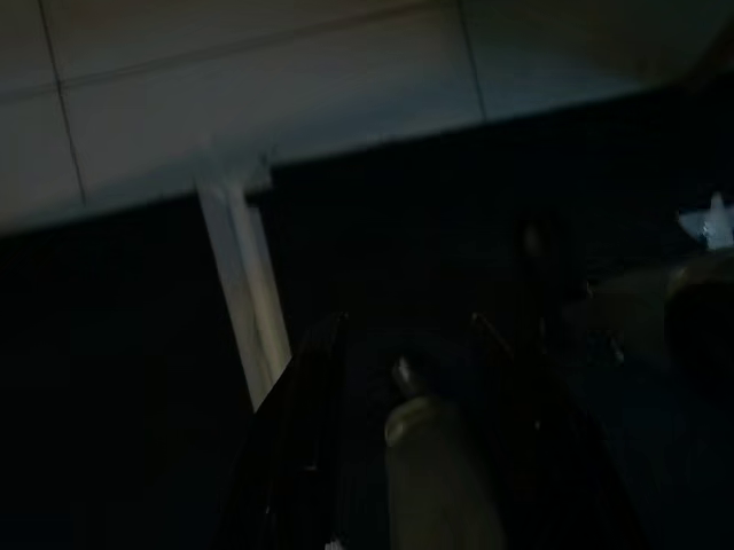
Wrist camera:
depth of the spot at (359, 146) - 61 centimeters
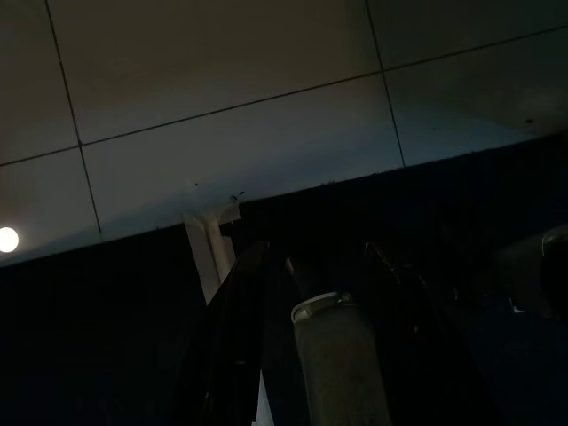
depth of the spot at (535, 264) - 37 centimeters
